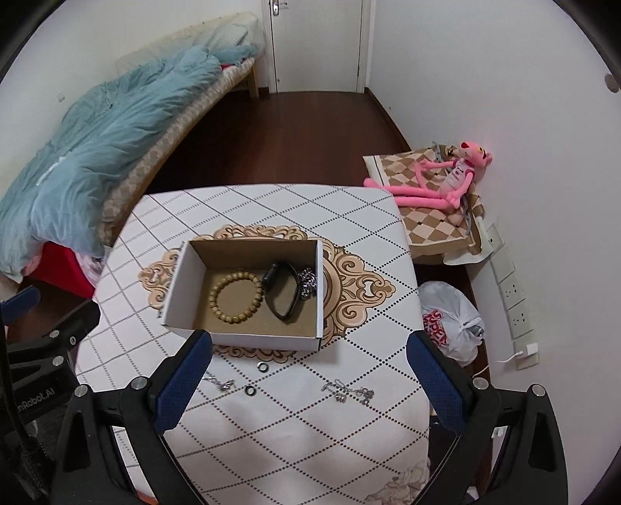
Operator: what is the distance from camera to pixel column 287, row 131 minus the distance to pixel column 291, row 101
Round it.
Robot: -34 centimetres
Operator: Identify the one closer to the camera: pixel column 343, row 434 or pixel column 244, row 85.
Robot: pixel column 343, row 434
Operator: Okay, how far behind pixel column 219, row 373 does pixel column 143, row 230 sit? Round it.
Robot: 13 centimetres
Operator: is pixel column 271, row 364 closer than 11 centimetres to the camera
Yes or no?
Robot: no
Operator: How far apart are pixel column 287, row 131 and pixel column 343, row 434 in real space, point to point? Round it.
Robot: 163 centimetres
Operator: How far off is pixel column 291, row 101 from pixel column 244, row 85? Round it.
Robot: 56 centimetres
